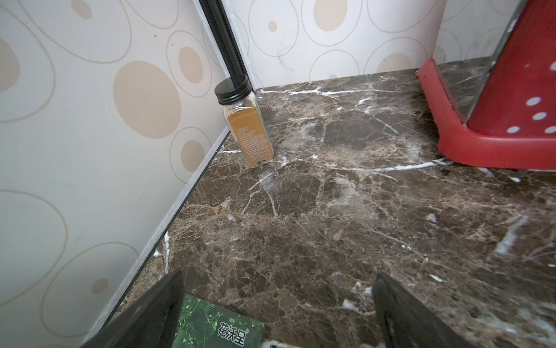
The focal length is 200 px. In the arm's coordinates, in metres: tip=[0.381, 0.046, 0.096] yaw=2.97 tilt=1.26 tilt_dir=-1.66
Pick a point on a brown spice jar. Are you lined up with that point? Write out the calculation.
Brown spice jar: at (248, 126)
Going straight down, the gripper lands at: (305, 320)
Error right in the image: about -0.041 m
Error up in the image: about 0.181 m
Image right, in the arm's axes = (cos(yaw), sin(yaw)) = (cos(2.97), sin(2.97)) = (-0.985, 0.171)
Image up, in the arm's axes = (-sin(yaw), cos(yaw)) = (-0.171, -0.985)
Move = error right * image right + error up * image up = -0.041 * (-0.985, 0.171) + 0.181 * (-0.171, -0.985) = (0.009, -0.185) m
Target = tip + move = (0.381, 0.046) + (0.009, -0.185) = (0.390, -0.139) m
Length of the move = sqrt(0.009^2 + (-0.185)^2) = 0.185 m
Lined up (within 0.02 m)? 0.185 >= 0.02, so no
